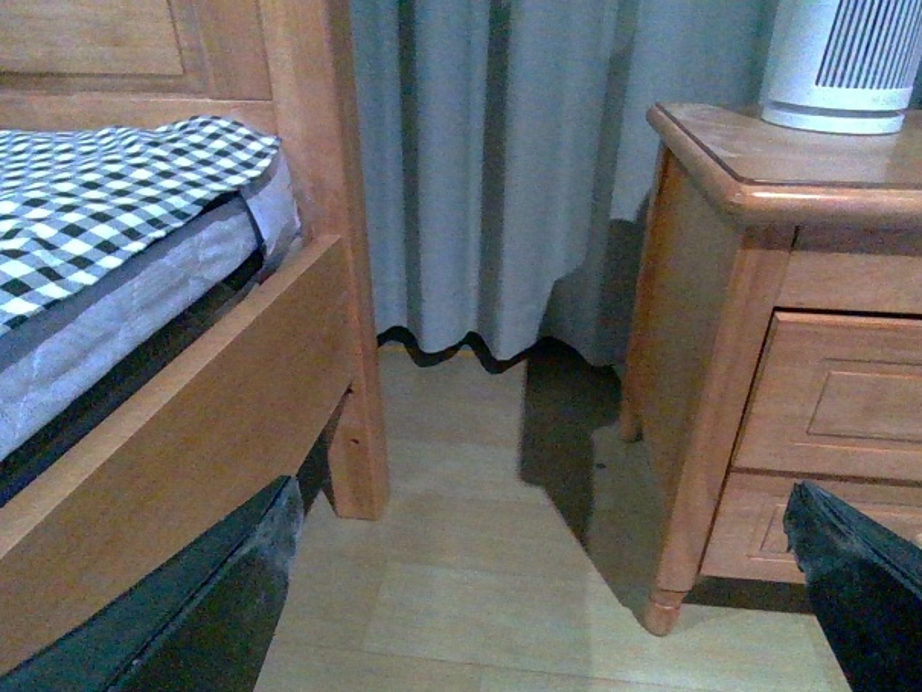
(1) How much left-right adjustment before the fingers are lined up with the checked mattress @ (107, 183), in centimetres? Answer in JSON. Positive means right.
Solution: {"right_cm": -23.9}
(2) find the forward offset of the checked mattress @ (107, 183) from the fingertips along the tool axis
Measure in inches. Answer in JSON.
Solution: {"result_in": 11.7}
